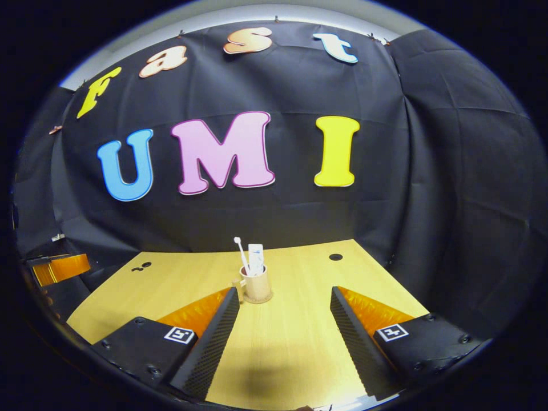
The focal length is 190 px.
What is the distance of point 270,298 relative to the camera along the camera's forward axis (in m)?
0.464

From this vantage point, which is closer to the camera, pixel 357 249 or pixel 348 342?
pixel 348 342

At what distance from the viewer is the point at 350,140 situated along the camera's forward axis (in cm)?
62.4

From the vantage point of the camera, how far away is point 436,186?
0.514 meters

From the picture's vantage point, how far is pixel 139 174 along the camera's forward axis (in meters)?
0.573

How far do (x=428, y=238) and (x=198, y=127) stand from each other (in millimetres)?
1014

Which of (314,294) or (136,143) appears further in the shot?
(136,143)

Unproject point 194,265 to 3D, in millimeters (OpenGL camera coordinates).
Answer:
(-330, -277, -677)

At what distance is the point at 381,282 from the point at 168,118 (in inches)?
38.37

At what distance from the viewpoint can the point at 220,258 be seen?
28.88 inches

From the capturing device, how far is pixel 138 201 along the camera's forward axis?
0.627 m

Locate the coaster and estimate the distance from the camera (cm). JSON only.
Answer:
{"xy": [258, 299], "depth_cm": 46.3}

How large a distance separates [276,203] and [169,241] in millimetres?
531

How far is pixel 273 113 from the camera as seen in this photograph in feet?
1.896

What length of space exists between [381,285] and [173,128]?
0.918m

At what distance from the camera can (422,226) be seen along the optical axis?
0.579 metres

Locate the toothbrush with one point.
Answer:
(243, 257)

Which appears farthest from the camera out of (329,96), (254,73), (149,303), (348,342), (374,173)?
(374,173)

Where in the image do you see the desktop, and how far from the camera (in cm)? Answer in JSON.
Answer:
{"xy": [293, 343], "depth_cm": 28.9}

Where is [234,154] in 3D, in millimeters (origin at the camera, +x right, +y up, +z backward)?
(-137, 200, -610)
